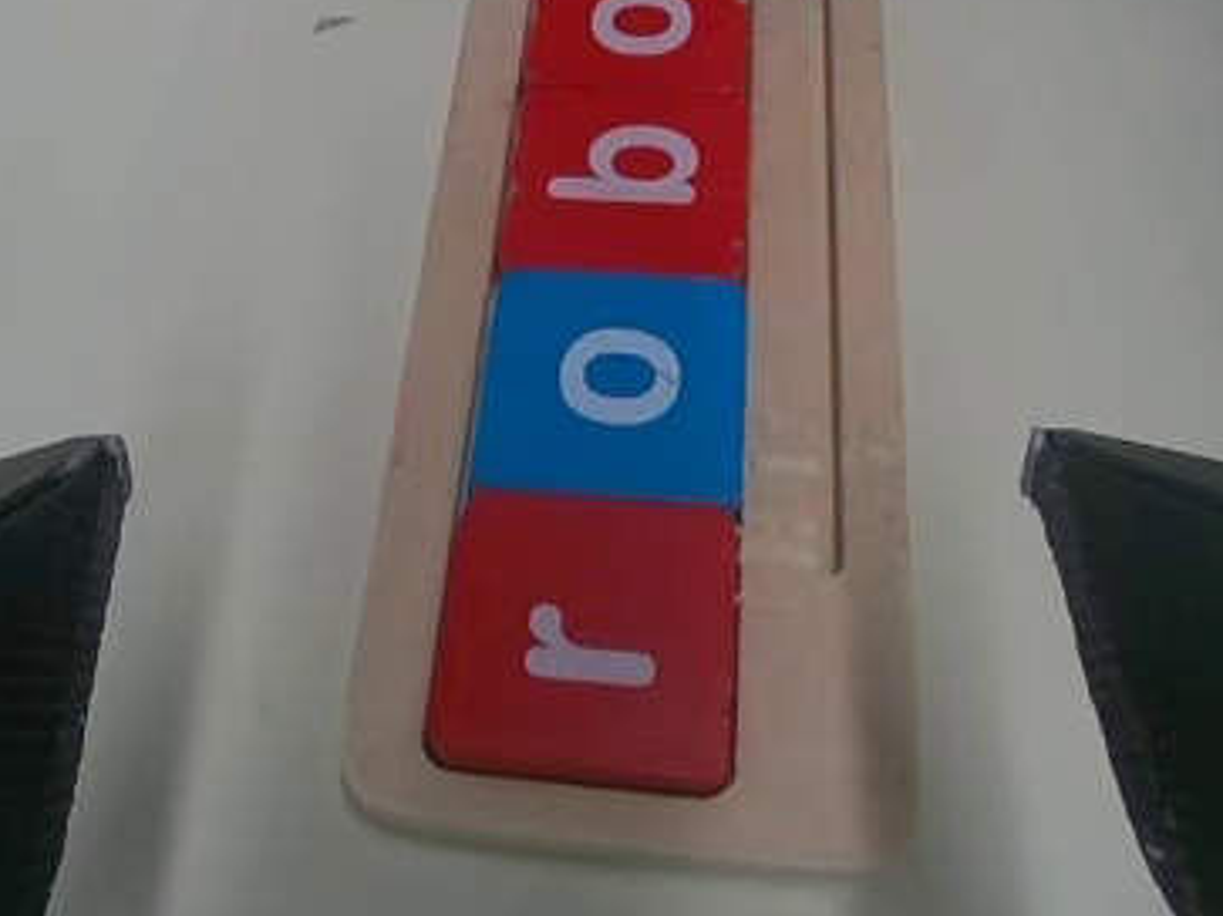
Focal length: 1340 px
If this photo were rotated a quarter turn clockwise, which part would the wooden tray at pixel (823, 793) end up in, bottom or top?
(1) top
(2) bottom
2
Would a line sliding down from the top of the photo reach the blue tile at pixel (614, 378) before the red tile at pixel (584, 671)?
(1) no
(2) yes
2
Should a planner that only sees the right half of the picture be able to grasp the wooden tray at pixel (823, 793)?
(1) no
(2) yes
2
